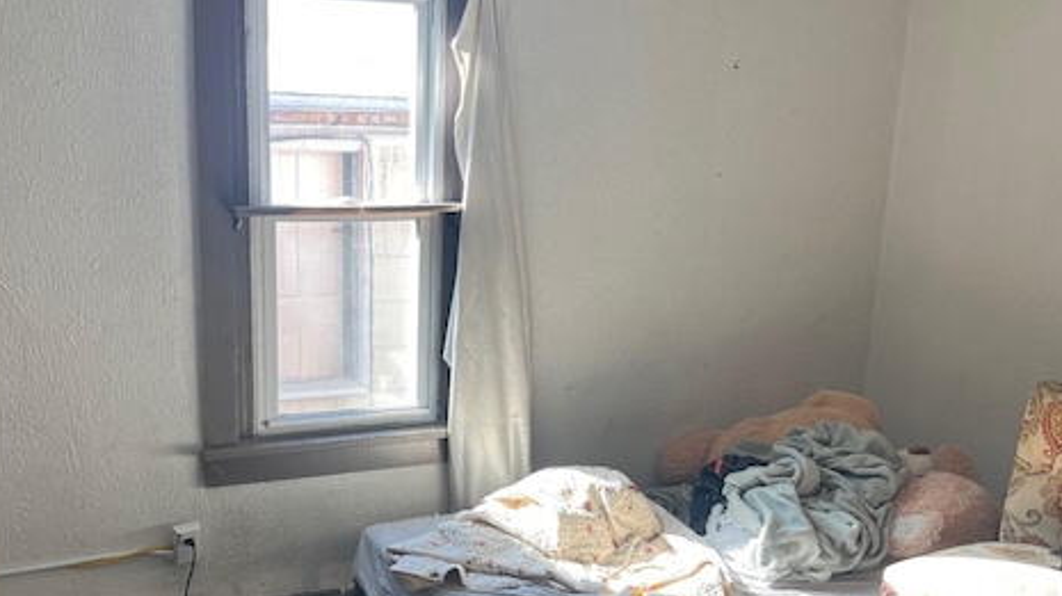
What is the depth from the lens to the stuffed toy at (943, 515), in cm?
257.4
